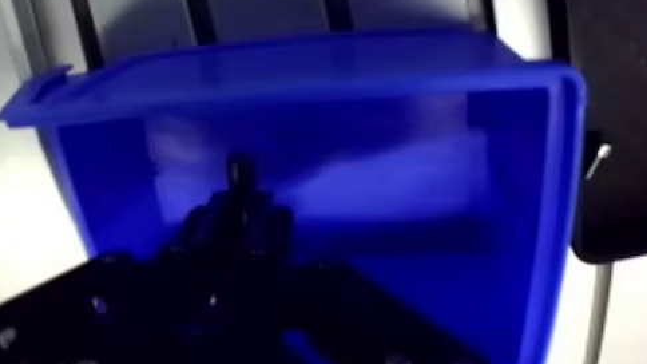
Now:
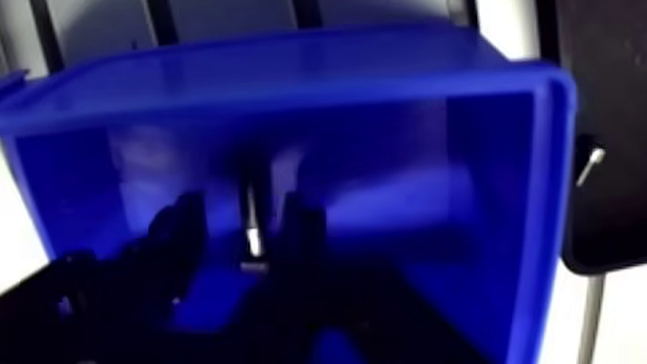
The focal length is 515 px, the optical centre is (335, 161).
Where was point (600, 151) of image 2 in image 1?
[608, 147]
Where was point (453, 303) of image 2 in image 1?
[470, 288]
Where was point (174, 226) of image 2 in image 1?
[214, 211]
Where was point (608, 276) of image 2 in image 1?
[616, 265]
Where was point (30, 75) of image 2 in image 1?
[72, 71]
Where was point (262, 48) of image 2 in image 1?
[299, 47]
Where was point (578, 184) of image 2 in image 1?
[586, 177]
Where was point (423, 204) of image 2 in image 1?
[442, 195]
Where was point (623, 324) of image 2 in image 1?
[629, 315]
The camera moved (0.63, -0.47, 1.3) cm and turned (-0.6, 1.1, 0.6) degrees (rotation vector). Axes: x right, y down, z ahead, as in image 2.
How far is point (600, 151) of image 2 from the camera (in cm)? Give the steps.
In image 1: (608, 147)
Lens distortion: too large to triangulate
Depth by eye: about 16.4 cm
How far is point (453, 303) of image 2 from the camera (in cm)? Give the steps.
In image 1: (470, 288)
Lens distortion: too large to triangulate
Depth by eye: about 17.4 cm
